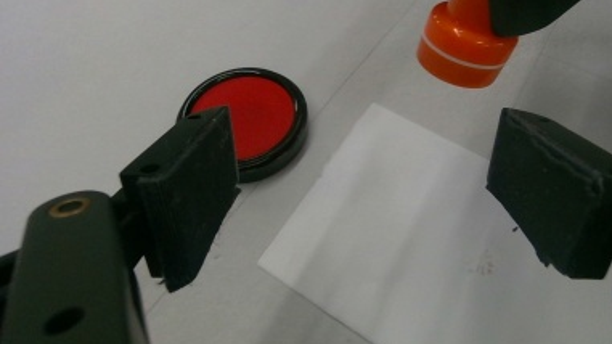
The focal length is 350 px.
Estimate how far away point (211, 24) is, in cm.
23.9
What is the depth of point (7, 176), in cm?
17.9
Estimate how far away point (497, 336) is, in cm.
14.0
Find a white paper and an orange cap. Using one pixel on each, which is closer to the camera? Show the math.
White paper: pixel (399, 248), depth: about 15.9 cm
Orange cap: pixel (461, 53), depth: about 9.4 cm
Comparison: 9.4 < 15.9
Closer: orange cap
